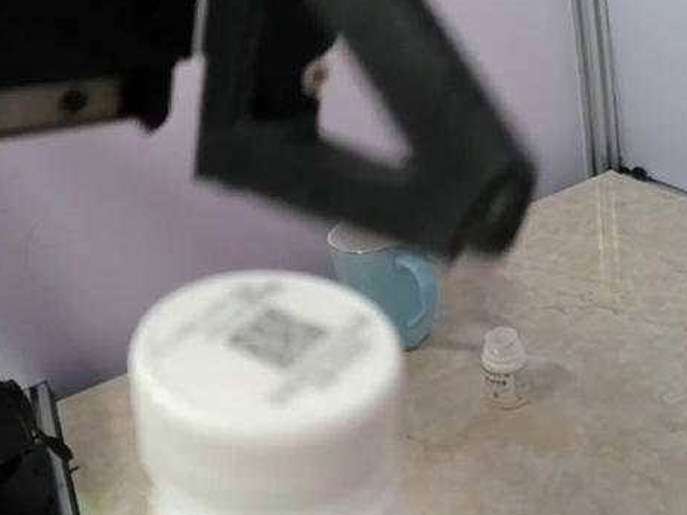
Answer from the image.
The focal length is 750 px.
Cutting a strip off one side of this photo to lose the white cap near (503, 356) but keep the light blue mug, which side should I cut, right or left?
right
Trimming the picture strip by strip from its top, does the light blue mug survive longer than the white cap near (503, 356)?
no
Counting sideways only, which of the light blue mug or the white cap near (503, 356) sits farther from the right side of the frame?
the light blue mug
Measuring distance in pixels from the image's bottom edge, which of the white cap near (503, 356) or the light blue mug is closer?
the white cap
